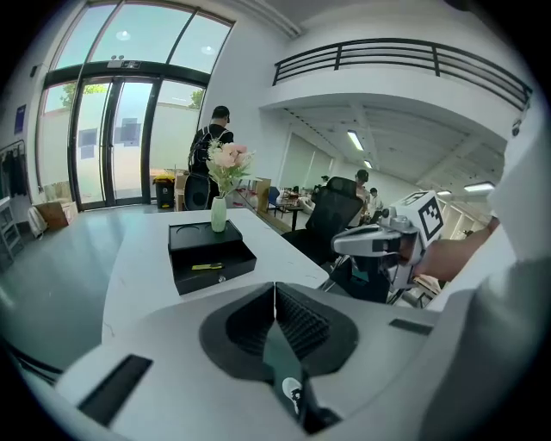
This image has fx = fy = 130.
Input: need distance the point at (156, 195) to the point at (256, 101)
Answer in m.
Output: 2.94 m
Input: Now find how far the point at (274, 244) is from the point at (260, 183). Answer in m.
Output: 2.83 m
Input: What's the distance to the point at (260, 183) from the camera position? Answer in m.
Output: 3.21 m
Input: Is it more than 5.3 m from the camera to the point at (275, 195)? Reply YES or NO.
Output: NO
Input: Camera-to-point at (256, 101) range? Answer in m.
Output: 2.31 m
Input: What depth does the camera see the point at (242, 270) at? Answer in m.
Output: 0.38 m
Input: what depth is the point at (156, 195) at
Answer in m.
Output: 2.03 m
